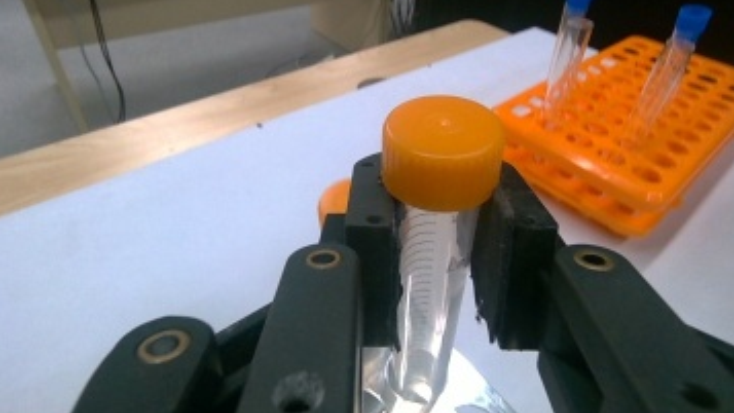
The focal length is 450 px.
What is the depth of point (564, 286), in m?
0.070
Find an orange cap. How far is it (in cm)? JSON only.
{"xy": [443, 151], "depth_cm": 8.3}
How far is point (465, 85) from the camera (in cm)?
44.3
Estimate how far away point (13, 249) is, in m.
0.254
